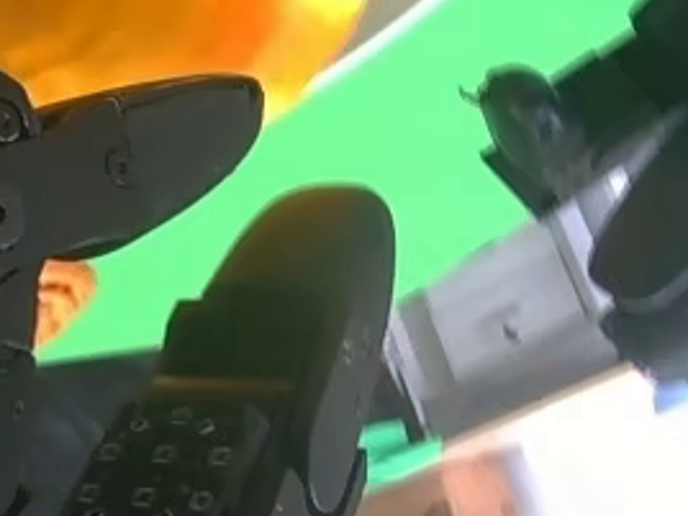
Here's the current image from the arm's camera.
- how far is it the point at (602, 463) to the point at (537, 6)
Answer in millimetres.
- Around 2014 mm, point to point.
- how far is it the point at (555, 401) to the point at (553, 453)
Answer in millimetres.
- Around 488 mm, point to point.
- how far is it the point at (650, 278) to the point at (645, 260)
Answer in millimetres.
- Around 4 mm, point to point.
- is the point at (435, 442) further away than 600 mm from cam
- Yes
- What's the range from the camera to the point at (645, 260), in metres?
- Around 0.202 m.
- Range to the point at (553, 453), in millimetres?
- Looks like 2392 mm.
